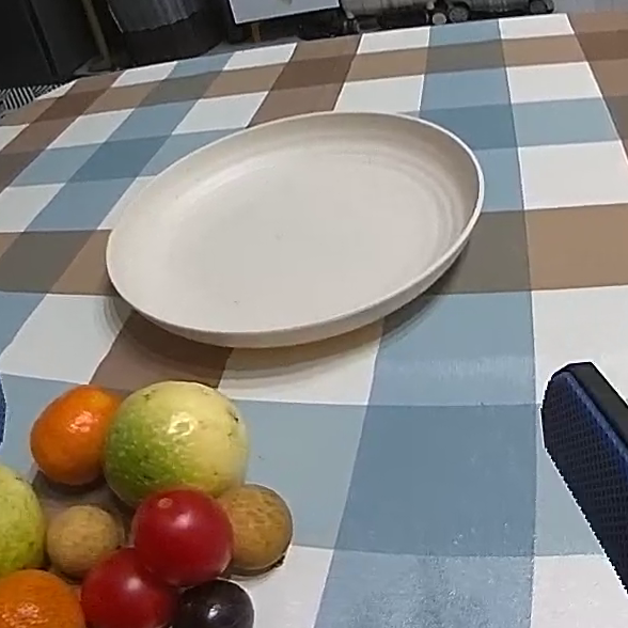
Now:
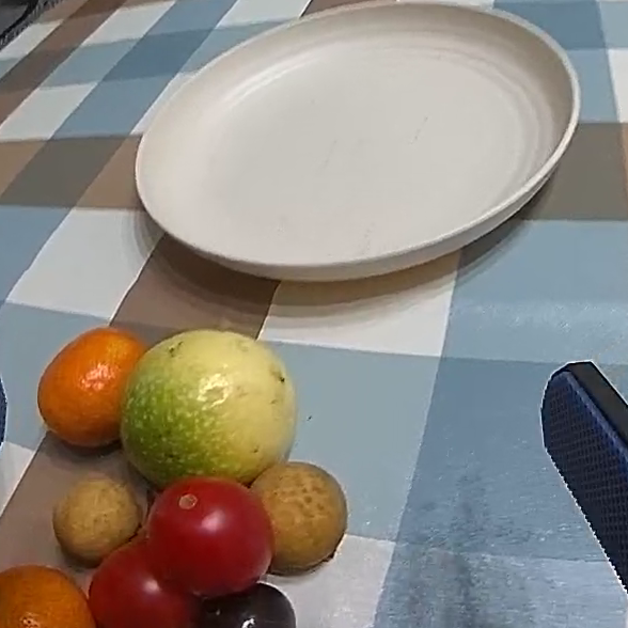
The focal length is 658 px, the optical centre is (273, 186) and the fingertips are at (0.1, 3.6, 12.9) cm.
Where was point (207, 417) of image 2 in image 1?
[177, 446]
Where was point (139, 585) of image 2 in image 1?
[123, 583]
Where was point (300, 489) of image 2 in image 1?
[254, 502]
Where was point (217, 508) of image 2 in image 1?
[189, 509]
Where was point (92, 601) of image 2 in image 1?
[82, 599]
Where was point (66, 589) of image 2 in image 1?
[60, 585]
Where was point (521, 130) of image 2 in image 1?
[437, 220]
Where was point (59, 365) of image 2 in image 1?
[49, 414]
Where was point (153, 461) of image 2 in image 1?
[133, 484]
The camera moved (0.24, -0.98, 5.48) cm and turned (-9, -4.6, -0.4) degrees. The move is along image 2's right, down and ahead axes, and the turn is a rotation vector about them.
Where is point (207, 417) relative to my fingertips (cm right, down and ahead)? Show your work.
In image 1: (177, 446)
Lens distortion: too large to triangulate
Depth ~ 18.2 cm
Right of the camera ~ -1.9 cm
Down from the camera ~ 6.7 cm
From the fingertips = (right, down, depth) - fingertips = (-1.9, 6.7, 18.2) - (0.1, 3.6, 12.9) = (-2.0, 3.1, 5.3) cm
Would the fingertips close on that exact spot? no
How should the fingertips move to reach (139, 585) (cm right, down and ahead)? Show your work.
In image 1: (123, 583)
Lens distortion: noticeable, but triangulation still works here
With the camera's turn undone = (123, 583) rotated by (9, 4.6, 0.4) degrees = (185, 448)
Parallax in y = 448 - 585 = -137 px
Pixels from centre = 448 - 186 = 262 px
Depth = (focal length * move down - pixels from centre * move ahead) / parallax = (658 * (-0.98) - 262 * 5.48) / (-137) = (-644.84 - 1435.76) / (-137) = -2080.6 / (-137) = 15.2 cm
Right of the camera ~ -3.6 cm
Down from the camera ~ 10.8 cm
From the fingertips = (right, down, depth) - fingertips = (-3.6, 10.8, 15.2) - (0.1, 3.6, 12.9) = (-3.7, 7.2, 2.3) cm
Would the fingertips close on that exact spot? no
